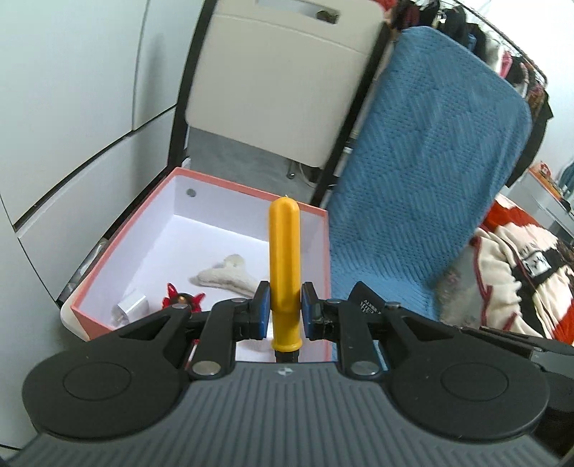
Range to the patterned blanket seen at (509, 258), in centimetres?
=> 47.3 cm
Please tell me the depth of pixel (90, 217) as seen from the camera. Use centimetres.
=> 45.7 cm
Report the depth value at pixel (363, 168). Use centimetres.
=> 47.8 cm
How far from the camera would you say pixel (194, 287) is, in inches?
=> 17.0 in
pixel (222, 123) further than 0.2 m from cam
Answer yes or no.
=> Yes
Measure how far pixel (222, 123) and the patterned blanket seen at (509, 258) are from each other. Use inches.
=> 27.5 in
